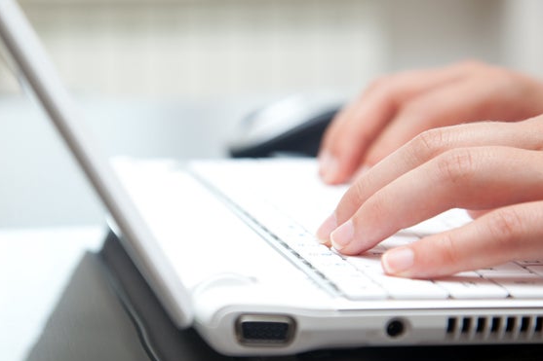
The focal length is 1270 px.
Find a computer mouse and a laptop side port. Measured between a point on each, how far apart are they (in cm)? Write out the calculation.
Computer mouse: pixel (283, 128), depth ≈ 77.3 cm
Laptop side port: pixel (264, 330), depth ≈ 35.8 cm
Offset in the image plane ≈ 9.6 cm
Depth offset = 77.3 - 35.8 = 41.5 cm
Straight-line distance = sqrt(offset in the image plane^2 + depth offset^2) = sqrt(9.6^2 + 41.5^2) = 42.6 cm
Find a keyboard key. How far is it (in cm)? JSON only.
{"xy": [472, 288], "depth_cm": 37.5}
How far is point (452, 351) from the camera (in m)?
0.390
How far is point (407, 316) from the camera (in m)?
0.363
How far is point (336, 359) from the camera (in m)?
0.382
